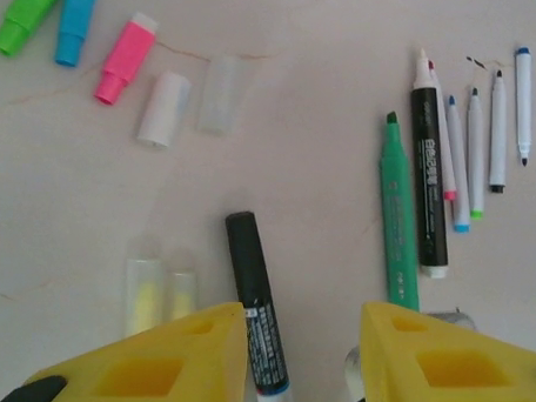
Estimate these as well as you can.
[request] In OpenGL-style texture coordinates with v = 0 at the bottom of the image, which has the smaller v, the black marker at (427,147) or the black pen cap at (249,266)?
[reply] The black pen cap
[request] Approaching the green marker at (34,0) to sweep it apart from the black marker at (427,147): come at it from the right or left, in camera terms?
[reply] Right
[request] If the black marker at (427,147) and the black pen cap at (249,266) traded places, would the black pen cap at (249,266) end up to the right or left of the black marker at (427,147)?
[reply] Right
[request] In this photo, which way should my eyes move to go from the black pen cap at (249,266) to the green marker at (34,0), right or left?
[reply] Left
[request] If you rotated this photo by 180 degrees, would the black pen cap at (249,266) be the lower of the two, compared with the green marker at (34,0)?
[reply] No
